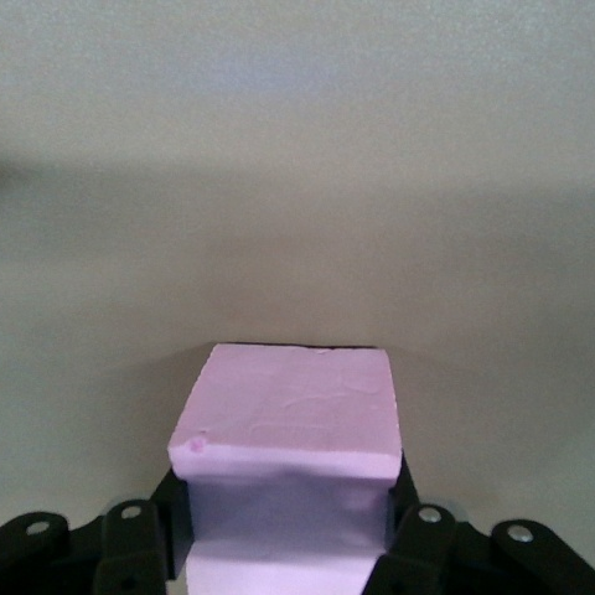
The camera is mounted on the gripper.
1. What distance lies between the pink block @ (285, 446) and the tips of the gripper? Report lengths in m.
0.049 meters in a straight line.
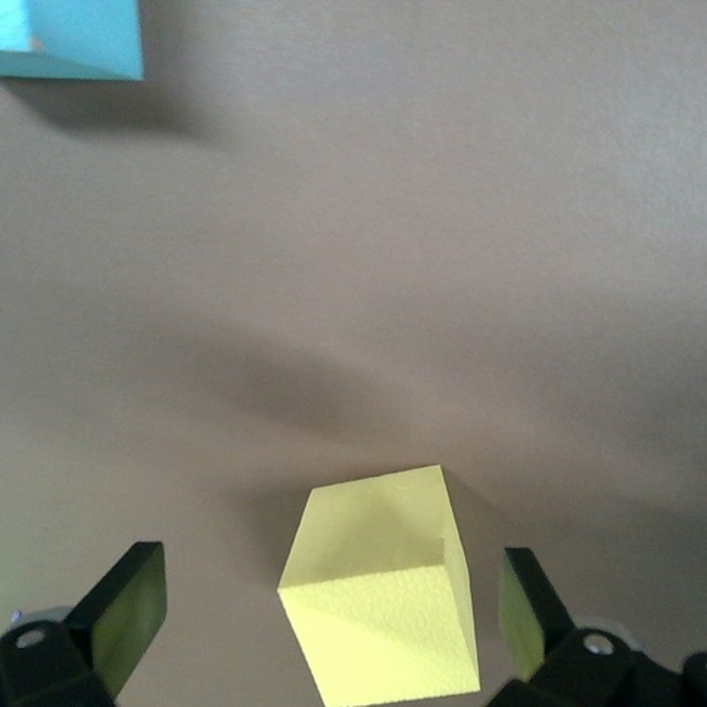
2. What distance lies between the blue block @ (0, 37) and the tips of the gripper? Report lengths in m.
0.169 meters in a straight line.
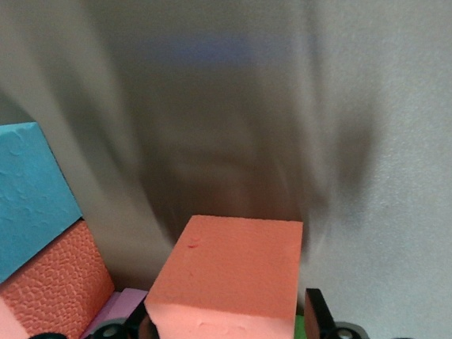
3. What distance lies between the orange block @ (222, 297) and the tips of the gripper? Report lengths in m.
0.053 meters in a straight line.
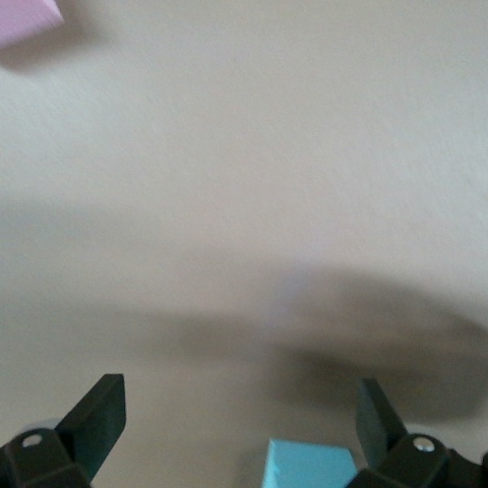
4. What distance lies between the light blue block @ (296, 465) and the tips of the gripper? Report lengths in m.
0.129 meters in a straight line.
